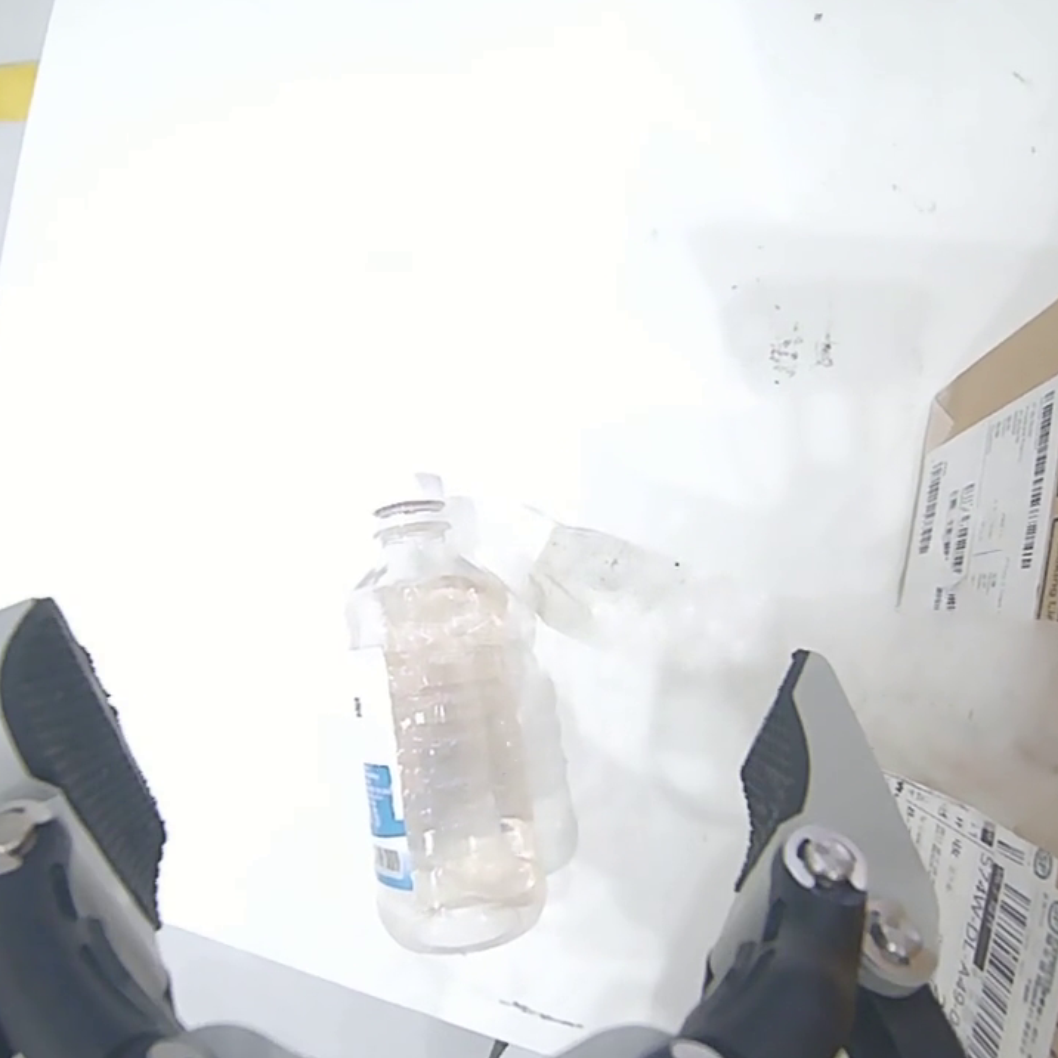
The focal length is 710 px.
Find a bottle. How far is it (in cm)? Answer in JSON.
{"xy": [436, 631], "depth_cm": 27.7}
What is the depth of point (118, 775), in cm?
10.9
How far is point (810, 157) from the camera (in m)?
0.274
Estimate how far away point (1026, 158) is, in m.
0.252
